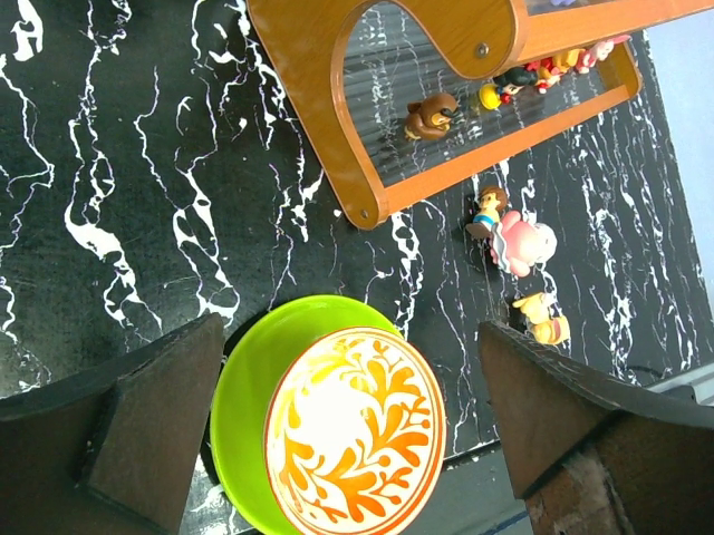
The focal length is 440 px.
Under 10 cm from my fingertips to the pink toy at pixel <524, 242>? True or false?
false
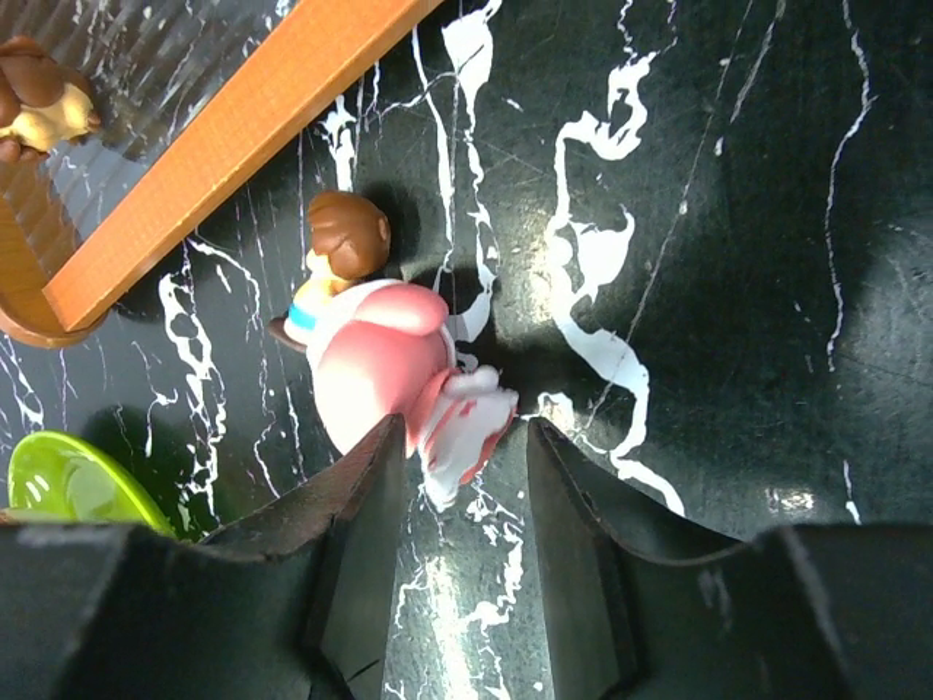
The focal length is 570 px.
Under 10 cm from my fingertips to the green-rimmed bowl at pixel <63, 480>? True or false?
false
